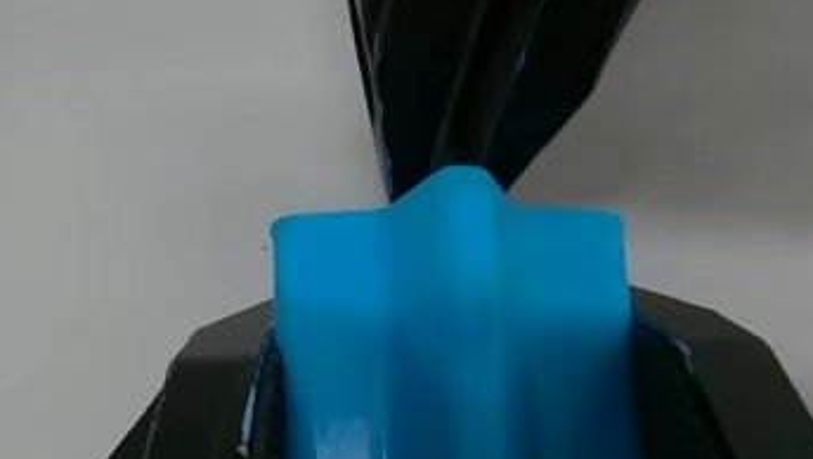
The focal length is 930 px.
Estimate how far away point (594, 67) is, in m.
0.08
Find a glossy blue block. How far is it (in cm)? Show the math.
Pixel: (452, 320)
Opposite edges: (284, 364), (626, 342)
Apparent size = sqrt((626 - 284)**2 + (364 - 342)**2) = 343 px
True size ~ 3.0 cm
Distance from the camera = focal length * true size / apparent size = 930 * 3.0 / 343 = 8.1 cm
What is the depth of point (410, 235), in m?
0.08
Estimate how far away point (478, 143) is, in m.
0.09
